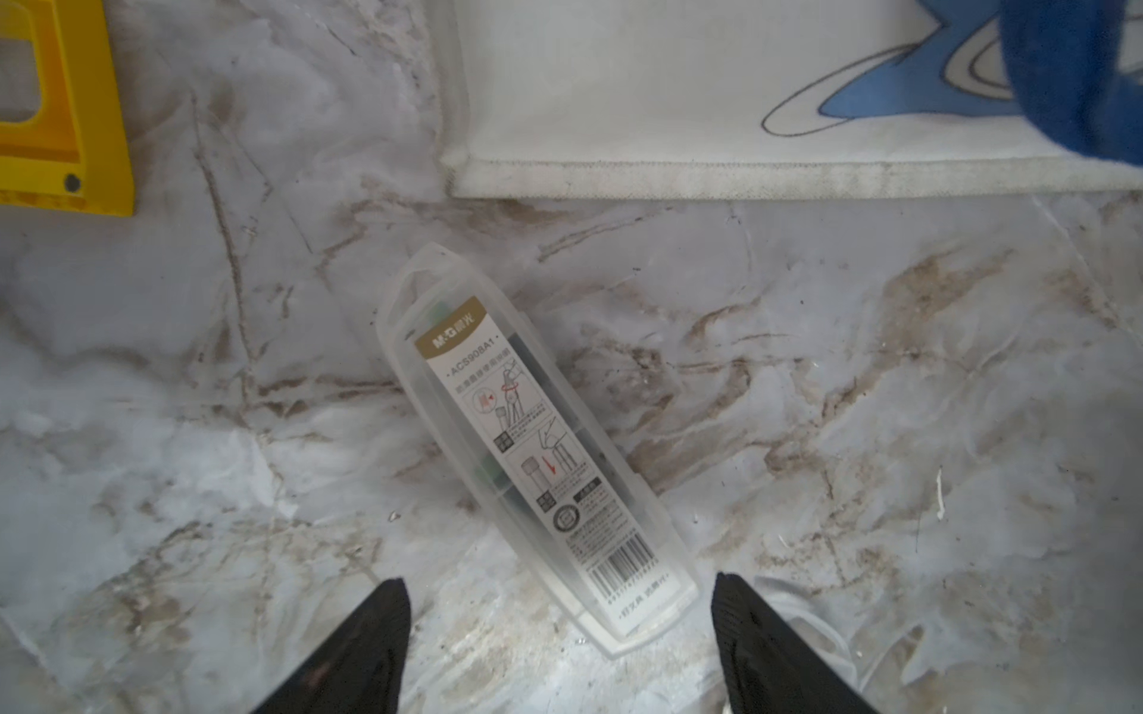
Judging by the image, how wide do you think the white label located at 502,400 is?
2.4 cm
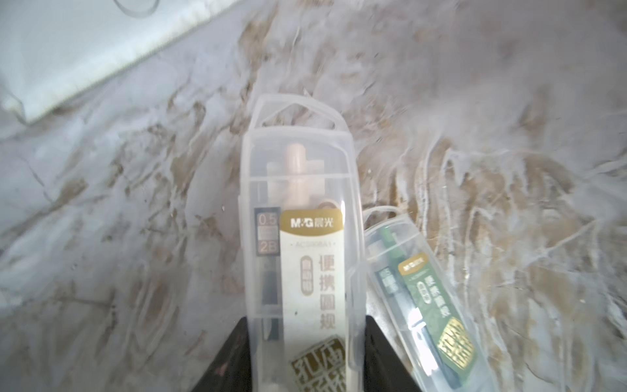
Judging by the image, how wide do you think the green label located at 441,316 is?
2.2 cm
